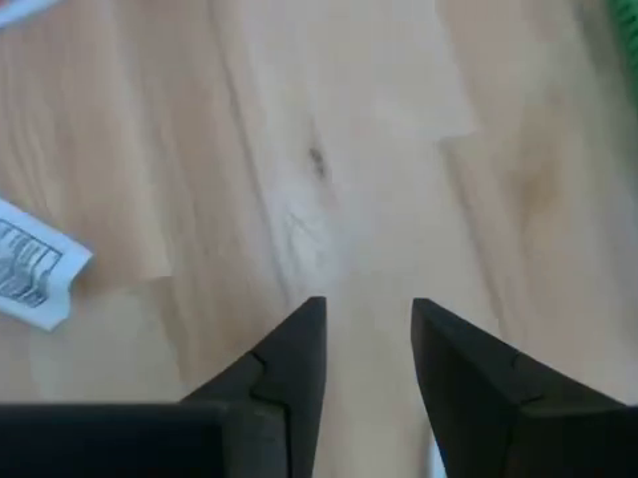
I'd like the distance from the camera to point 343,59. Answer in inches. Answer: 6.6 inches
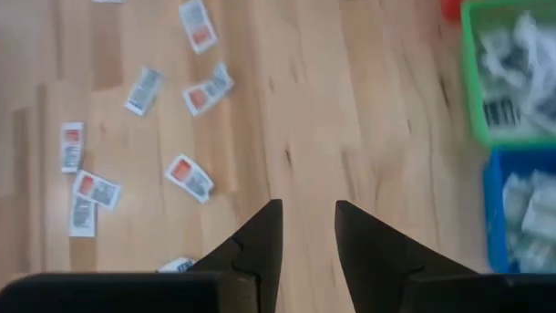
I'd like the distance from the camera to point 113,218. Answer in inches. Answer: 13.4 inches
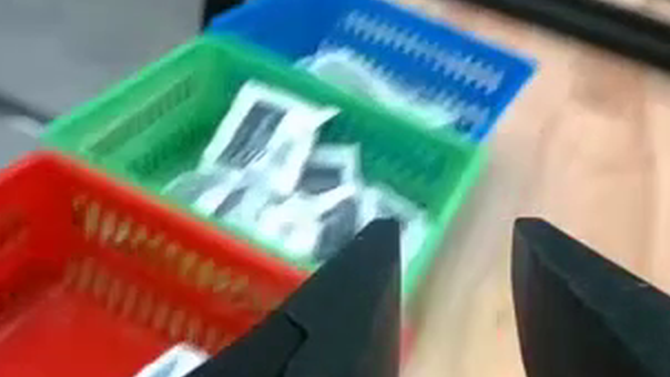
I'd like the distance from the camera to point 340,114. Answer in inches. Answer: 13.5 inches
